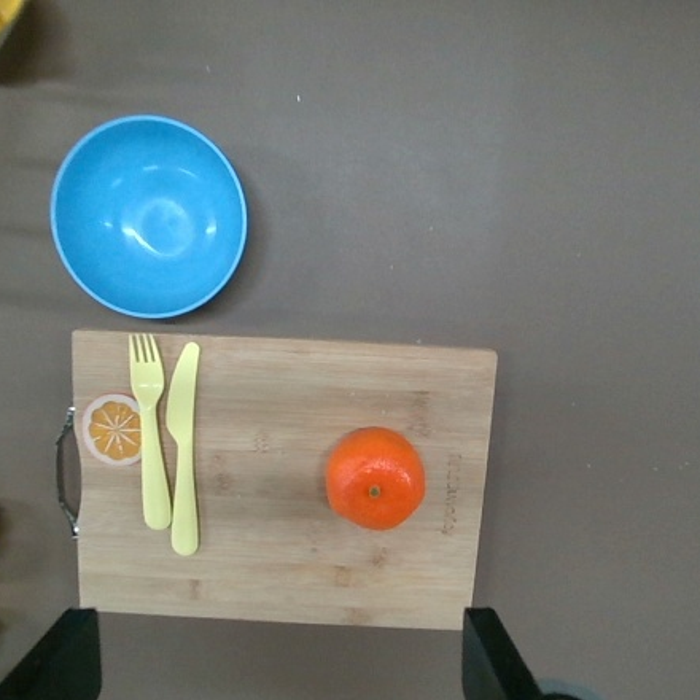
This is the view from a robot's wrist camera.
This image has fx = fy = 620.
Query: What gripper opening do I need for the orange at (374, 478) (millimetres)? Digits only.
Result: 72
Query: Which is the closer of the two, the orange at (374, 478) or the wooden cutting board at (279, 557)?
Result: orange
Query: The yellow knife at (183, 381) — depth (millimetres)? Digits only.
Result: 479
